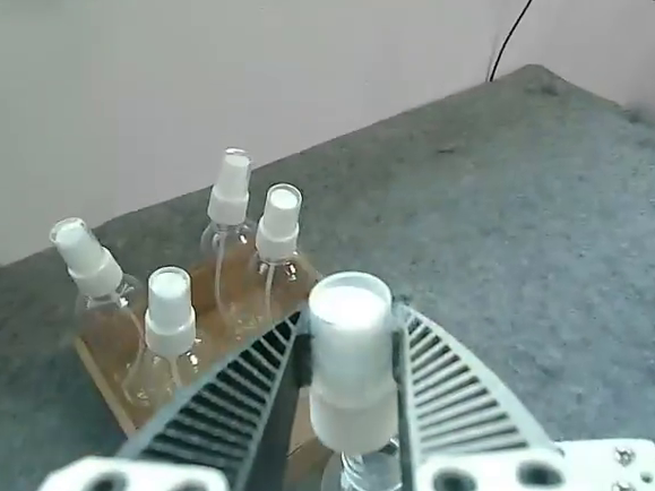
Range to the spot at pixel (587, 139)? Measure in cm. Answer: 57.4 centimetres
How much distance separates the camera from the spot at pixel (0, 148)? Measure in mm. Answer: 390 millimetres
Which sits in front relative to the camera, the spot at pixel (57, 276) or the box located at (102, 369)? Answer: the box located at (102, 369)
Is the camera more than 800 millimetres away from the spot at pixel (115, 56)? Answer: no
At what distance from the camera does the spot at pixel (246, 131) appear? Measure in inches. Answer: 19.4 inches
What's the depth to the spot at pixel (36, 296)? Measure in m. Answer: 0.416 metres
